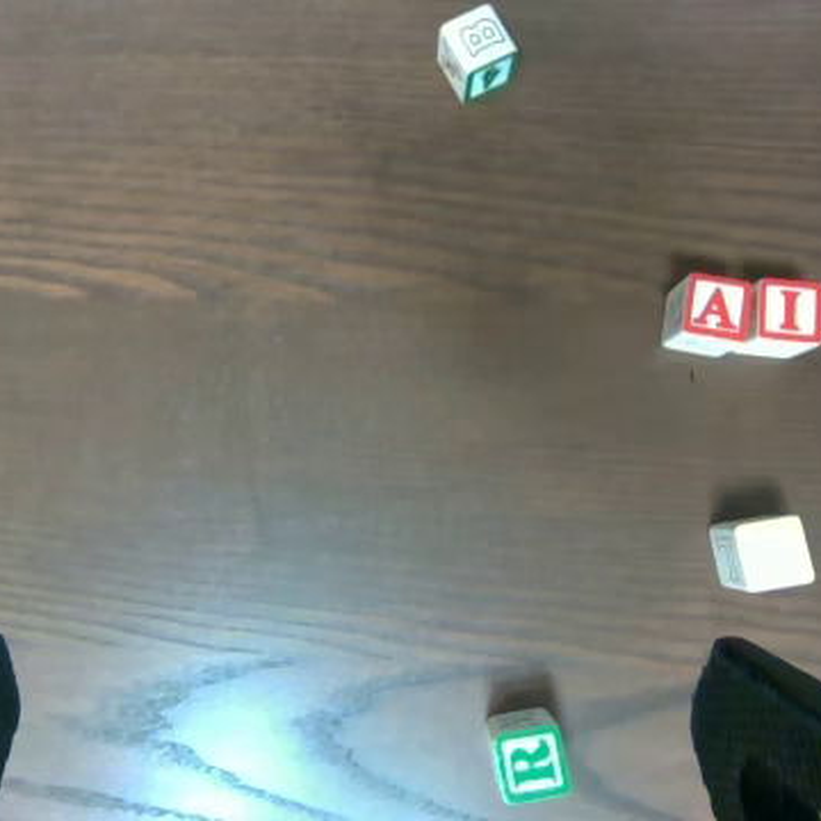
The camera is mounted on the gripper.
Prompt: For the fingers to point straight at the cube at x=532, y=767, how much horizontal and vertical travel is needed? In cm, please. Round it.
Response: 8 centimeters right, 20 centimeters down

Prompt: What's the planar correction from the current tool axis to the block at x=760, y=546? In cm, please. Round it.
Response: 18 centimeters right, 13 centimeters down

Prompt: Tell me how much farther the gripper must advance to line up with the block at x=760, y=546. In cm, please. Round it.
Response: 20 centimeters

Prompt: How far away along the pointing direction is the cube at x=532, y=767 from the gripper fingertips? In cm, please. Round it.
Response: 15 centimeters

